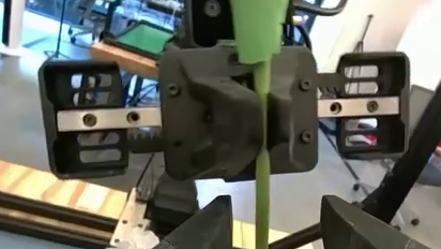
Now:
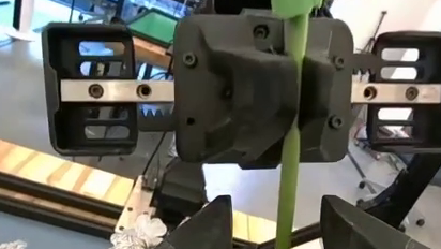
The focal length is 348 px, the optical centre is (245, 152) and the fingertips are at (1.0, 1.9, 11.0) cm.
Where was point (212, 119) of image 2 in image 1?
[196, 140]
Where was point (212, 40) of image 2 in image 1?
[191, 73]
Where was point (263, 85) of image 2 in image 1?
[237, 115]
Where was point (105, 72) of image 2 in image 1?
[96, 100]
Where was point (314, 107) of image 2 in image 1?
[276, 130]
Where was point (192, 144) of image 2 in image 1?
[178, 164]
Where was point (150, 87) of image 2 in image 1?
[138, 114]
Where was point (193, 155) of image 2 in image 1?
[179, 174]
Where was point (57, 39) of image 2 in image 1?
[52, 75]
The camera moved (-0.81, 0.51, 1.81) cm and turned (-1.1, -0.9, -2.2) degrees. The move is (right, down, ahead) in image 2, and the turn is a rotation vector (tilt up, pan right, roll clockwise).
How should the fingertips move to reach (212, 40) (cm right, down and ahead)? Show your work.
Match in image 1: (191, 73)
Lens distortion: small
With the camera's turn undone = (191, 73) rotated by (1.1, 0.9, 2.2) degrees = (200, 64)
Disparity in y = 64 - 40 = 24 px
Pixels from centre = 64 - 152 = -88 px
Depth = (focal length × move down - pixels from centre × move ahead) / disparity = (348 × 0.51 - (-88) × 1.81) / 24 = (177.48 - (-159.28)) / 24 = 336.76 / 24 = 14.0 cm
Right of the camera = (x - centre x) × depth / focal length = (212 - 245) × 14.0 / 348 = -1.3 cm
Down from the camera = (y - centre y) × depth / focal length = (40 - 152) × 14.0 / 348 = -4.5 cm
Offset = (right, down, depth) - fingertips = (-1.3, -4.5, 14.0) - (1.0, 1.9, 11.0) = (-2.3, -6.4, 3.0) cm
Between the fingers? no
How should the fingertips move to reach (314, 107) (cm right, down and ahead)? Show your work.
Match in image 1: (276, 130)
Lens distortion: small
With the camera's turn undone = (276, 130) rotated by (1.1, 0.9, 2.2) degrees = (283, 125)
Disparity in x = 283 - 314 = -31 px
Pixels from centre = 283 - 245 = 38 px
Depth = (focal length × move right - pixels from centre × move ahead) / disparity = (348 × (-0.81) - 38 × 1.81) / (-31) = (-281.88 - 68.78) / (-31) = -350.66 / (-31) = 11.3 cm
Right of the camera = (x - centre x) × depth / focal length = (314 - 245) × 11.3 / 348 = 2.2 cm
Down from the camera = (y - centre y) × depth / focal length = (107 - 152) × 11.3 / 348 = -1.5 cm
Offset = (right, down, depth) - fingertips = (2.2, -1.5, 11.3) - (1.0, 1.9, 11.0) = (1.2, -3.4, 0.3) cm
Between the fingers? no
